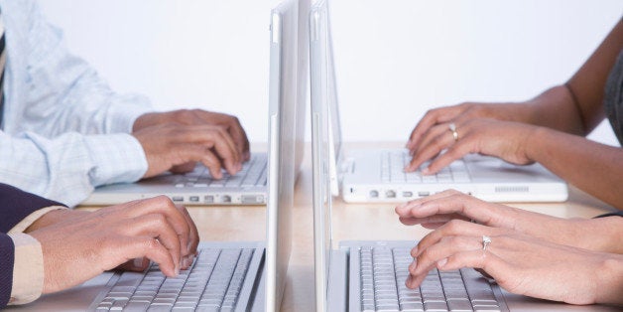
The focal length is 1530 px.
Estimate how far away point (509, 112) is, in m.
1.801
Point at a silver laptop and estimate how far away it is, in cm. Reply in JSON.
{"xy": [193, 187], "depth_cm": 159.5}
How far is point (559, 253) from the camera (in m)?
1.239
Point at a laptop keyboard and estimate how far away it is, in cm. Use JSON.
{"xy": [237, 180], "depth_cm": 162.3}
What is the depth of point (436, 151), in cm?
164.9
